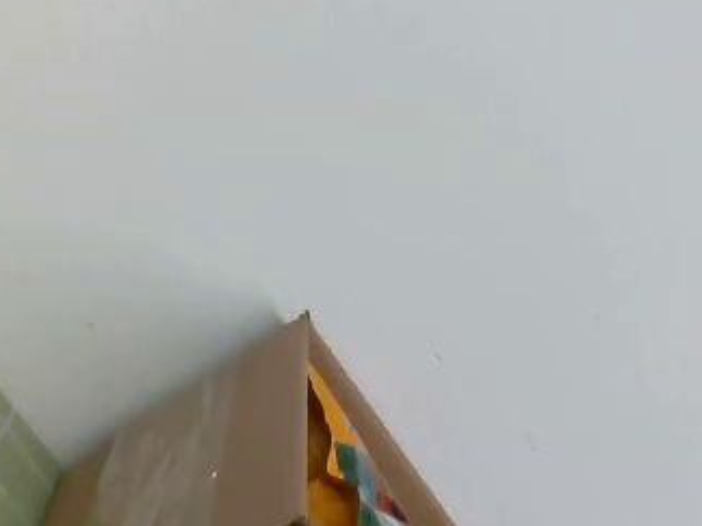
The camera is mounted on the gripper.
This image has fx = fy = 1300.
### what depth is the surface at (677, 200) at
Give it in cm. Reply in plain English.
Somewhere near 58.6cm.

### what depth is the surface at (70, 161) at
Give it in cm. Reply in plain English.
Somewhere near 58.5cm.

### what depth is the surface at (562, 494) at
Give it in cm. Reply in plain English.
Somewhere near 63.5cm.

